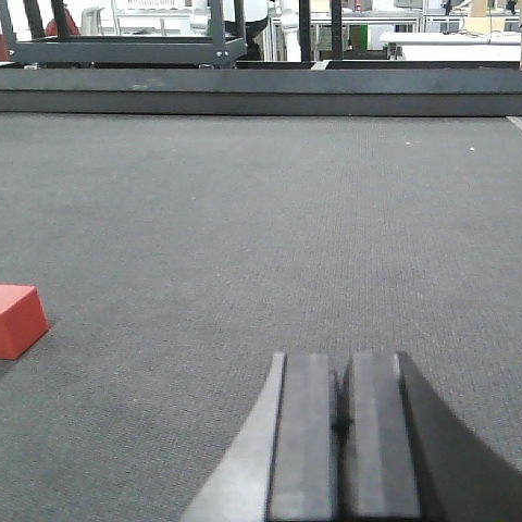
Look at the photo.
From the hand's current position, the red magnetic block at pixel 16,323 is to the left.
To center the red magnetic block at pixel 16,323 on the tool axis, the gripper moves 19.9 centimeters to the left and 9.9 centimeters down.
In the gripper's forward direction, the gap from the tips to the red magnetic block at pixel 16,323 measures 20.2 centimeters.
